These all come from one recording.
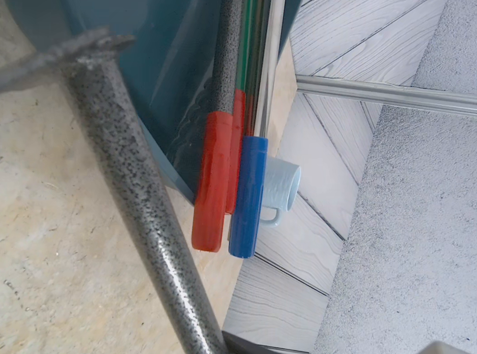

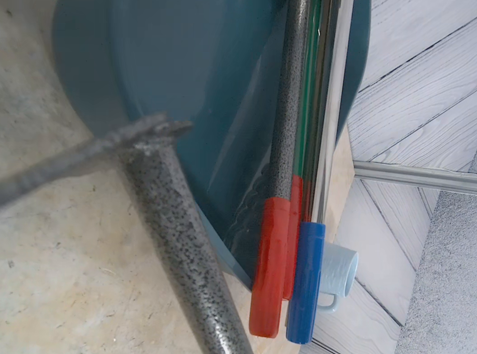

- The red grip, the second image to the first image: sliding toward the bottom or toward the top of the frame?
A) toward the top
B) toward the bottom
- A)
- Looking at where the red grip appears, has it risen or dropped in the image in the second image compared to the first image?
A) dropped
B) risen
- A)
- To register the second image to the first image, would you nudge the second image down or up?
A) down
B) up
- B)
